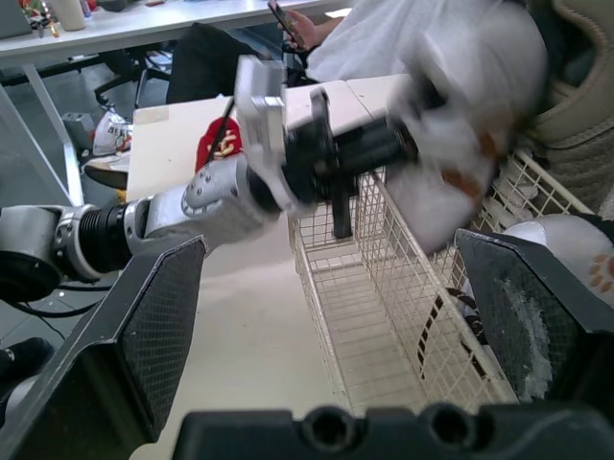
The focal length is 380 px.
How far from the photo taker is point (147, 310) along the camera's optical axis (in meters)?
0.068

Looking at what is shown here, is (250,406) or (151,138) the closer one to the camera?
(250,406)

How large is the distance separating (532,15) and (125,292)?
22.8 cm

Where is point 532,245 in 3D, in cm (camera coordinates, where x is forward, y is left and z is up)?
(7.8, -4.7, -0.3)

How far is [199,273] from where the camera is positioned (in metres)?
0.101

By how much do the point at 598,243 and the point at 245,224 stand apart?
8.60 inches

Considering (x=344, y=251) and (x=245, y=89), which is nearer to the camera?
(x=245, y=89)

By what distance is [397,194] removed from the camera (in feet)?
0.841

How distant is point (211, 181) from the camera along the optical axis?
0.280 meters

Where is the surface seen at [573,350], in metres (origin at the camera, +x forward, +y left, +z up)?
(0.061, -0.044, -0.020)

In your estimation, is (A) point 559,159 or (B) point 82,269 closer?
(A) point 559,159

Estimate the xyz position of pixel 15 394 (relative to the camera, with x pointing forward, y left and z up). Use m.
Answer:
(0.331, 0.262, -0.147)

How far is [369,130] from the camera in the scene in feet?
0.812

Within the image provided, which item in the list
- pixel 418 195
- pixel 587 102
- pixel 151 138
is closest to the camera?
pixel 587 102

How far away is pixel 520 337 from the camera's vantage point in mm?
75

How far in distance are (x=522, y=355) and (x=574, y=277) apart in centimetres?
1.8

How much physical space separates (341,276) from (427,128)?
8.25 inches

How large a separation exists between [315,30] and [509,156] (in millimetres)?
1206

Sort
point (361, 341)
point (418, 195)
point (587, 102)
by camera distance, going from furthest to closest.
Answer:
point (361, 341), point (418, 195), point (587, 102)

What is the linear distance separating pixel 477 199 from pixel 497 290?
162mm

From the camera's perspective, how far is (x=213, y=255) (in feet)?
1.351

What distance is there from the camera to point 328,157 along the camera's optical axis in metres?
0.237

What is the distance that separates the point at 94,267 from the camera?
12.35 inches
